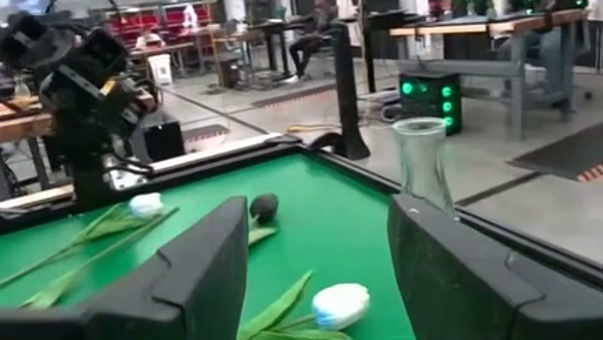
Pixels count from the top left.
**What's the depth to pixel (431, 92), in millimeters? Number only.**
3581

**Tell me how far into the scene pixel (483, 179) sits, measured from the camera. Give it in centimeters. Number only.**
272.6

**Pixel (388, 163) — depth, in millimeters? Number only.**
3147

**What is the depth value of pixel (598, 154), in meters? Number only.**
2.857

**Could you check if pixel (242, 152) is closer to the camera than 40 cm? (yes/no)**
no

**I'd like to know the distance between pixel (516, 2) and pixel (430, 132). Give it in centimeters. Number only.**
357.3

